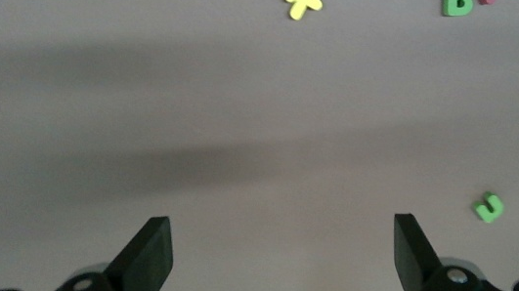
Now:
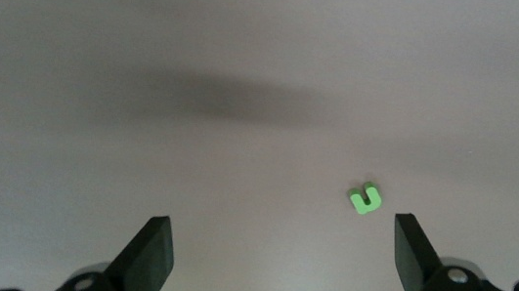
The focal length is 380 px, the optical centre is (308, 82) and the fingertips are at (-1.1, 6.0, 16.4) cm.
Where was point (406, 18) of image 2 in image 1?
[492, 45]
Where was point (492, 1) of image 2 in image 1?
out of view
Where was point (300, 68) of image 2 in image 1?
[415, 106]
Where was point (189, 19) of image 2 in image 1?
[325, 90]
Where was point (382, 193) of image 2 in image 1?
[503, 200]
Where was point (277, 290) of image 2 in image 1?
out of view
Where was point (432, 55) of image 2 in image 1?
[517, 70]
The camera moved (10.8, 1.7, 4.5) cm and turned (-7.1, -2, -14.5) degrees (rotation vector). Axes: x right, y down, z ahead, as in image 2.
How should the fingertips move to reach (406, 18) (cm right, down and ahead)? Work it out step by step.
Match in image 1: (492, 45)
Lens distortion: small
With the camera's turn undone = (492, 45) rotated by (7.1, 2, 14.5) degrees = (521, 47)
Shift in x = 521 - 406 = 115 px
Pixels from centre = 521 - 308 = 213 px
Depth = (focal length × move right - pixels from centre × move ahead) / shift = (380 × 10.8 - 213 × 4.5) / 115 = (4104 - 958.5) / 115 = 3145.5 / 115 = 27.4 cm
Right of the camera = (x - centre x) × depth / focal length = (406 - 308) × 27.4 / 380 = 7.1 cm
Down from the camera = (y - centre y) × depth / focal length = (18 - 82) × 27.4 / 380 = -4.6 cm
From the fingertips = (right, down, depth) - fingertips = (7.1, -4.6, 27.4) - (-1.1, 6.0, 16.4) = (8.2, -10.6, 11.0) cm
Between the fingers? no
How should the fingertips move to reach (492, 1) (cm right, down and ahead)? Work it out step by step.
Match in image 1: out of view, so can't triangulate
Estimated depth ≈ 27.2 cm
Right of the camera ≈ 13.3 cm
Down from the camera ≈ -5.9 cm
From the fingertips = (right, down, depth) - fingertips = (13.3, -5.9, 27.2) - (-1.1, 6.0, 16.4) = (14.4, -11.9, 10.8) cm
Between the fingers? no
